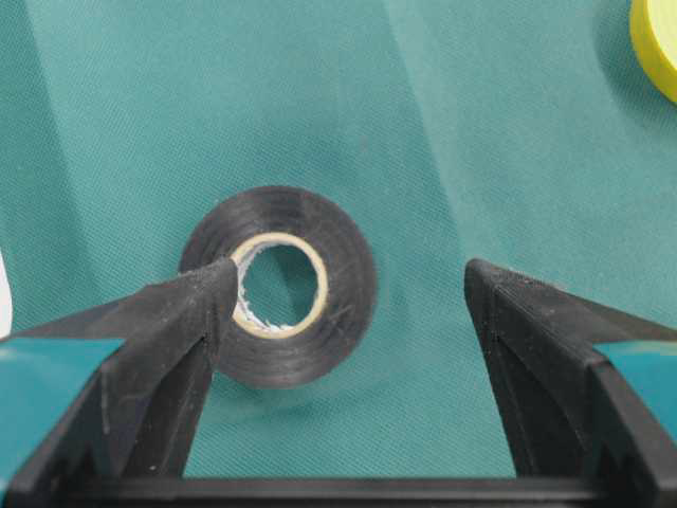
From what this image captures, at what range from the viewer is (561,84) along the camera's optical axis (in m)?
0.25

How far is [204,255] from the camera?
0.24 metres

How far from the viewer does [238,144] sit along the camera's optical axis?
0.26 m

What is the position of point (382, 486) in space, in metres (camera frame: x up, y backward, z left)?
(-0.025, -0.071, -0.006)

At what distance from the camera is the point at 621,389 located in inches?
3.17

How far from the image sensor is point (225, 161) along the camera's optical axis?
25.7cm

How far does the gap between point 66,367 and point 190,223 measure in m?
0.17

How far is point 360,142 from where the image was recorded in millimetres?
252

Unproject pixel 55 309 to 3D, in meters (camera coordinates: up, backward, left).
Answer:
(-0.023, -0.257, 0.104)

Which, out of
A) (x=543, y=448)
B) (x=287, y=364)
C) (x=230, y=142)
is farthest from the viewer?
(x=230, y=142)

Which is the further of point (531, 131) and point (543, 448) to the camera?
point (531, 131)

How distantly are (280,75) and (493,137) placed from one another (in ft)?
0.27

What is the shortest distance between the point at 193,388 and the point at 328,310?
0.324ft

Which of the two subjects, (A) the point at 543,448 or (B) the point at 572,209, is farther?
(B) the point at 572,209

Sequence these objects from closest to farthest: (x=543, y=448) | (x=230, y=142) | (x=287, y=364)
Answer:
(x=543, y=448)
(x=287, y=364)
(x=230, y=142)

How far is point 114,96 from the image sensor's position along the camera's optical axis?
26.3 centimetres

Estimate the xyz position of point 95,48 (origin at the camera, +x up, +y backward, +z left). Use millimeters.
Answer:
(79, -265, 92)

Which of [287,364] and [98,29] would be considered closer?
[287,364]

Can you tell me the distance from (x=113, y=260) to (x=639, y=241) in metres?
0.19

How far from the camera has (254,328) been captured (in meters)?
0.23

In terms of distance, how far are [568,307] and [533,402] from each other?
2.2 cm

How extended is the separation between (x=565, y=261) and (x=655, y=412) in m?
0.17

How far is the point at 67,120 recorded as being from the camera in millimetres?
264
